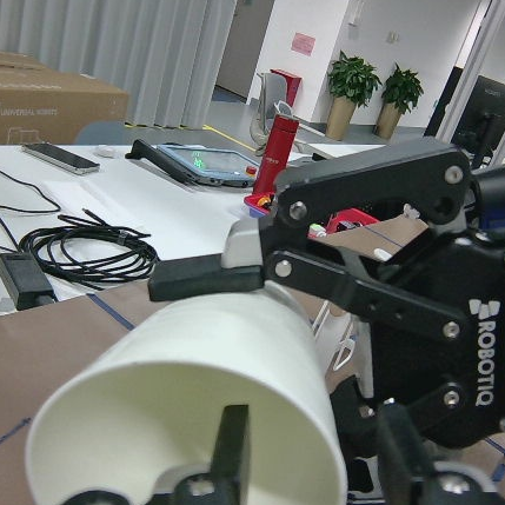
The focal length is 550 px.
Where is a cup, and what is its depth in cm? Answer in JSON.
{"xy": [134, 419], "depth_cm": 17.8}
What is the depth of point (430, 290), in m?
0.182
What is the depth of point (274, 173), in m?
1.389
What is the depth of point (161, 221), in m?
1.117
